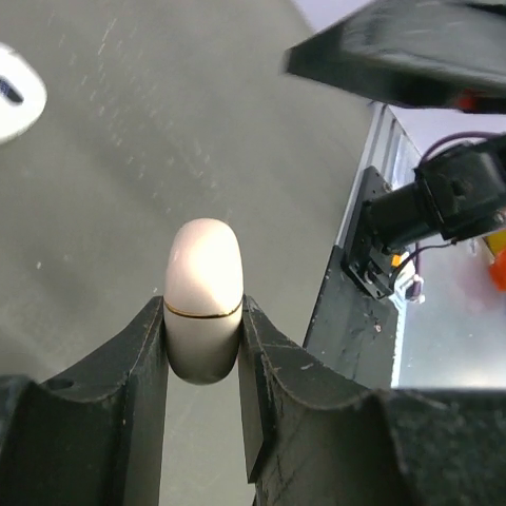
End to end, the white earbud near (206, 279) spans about 4.8 cm.
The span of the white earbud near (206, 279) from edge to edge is 2.1 cm.
